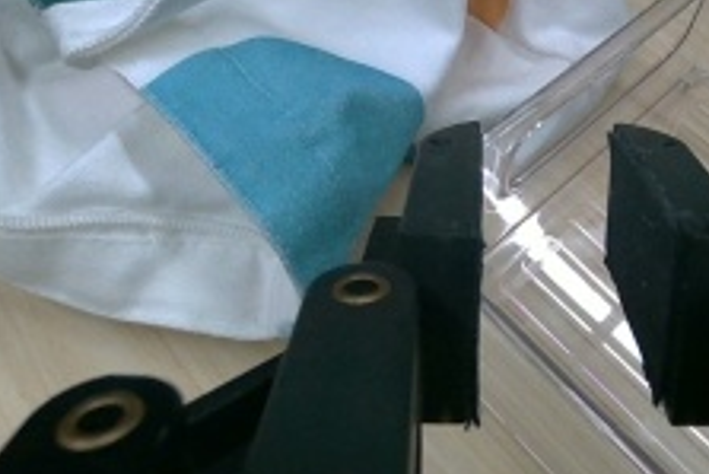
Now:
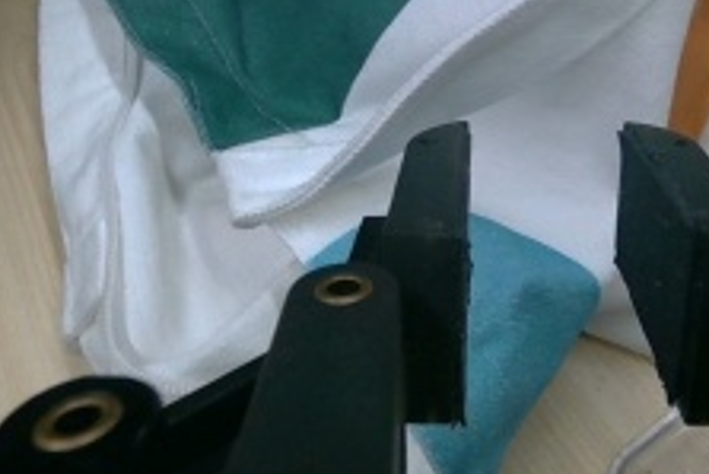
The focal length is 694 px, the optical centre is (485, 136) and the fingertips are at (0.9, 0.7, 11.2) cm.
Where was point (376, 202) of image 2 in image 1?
[210, 40]
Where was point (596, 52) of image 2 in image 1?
out of view
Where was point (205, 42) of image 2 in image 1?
out of view
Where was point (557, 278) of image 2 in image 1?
[381, 90]
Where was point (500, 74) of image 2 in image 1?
out of view
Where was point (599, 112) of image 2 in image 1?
out of view
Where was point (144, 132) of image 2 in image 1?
out of view
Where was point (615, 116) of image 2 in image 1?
out of view
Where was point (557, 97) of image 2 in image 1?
out of view
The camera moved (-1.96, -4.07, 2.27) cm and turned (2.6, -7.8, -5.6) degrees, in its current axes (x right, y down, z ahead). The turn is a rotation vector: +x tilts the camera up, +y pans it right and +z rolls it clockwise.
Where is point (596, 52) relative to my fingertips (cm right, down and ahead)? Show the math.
Same point in image 1: out of view, so can't triangulate
Estimated depth: about 17.7 cm
Right of the camera = (x - centre x) * depth / focal length = (596 - 485) * 17.7 / 694 = 2.8 cm
Down from the camera = (y - centre y) * depth / focal length = (52 - 136) * 17.7 / 694 = -2.1 cm
From the fingertips = (right, down, depth) - fingertips = (2.8, -2.1, 17.7) - (0.9, 0.7, 11.2) = (1.9, -2.8, 6.5) cm
Between the fingers? no
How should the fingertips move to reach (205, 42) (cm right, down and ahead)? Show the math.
Same point in image 1: out of view, so can't triangulate
Estimated depth: about 22.4 cm
Right of the camera = (x - centre x) * depth / focal length = (205 - 485) * 22.4 / 694 = -9.0 cm
Down from the camera = (y - centre y) * depth / focal length = (42 - 136) * 22.4 / 694 = -3.0 cm
From the fingertips = (right, down, depth) - fingertips = (-9.0, -3.0, 22.4) - (0.9, 0.7, 11.2) = (-9.9, -3.7, 11.2) cm
Between the fingers? no
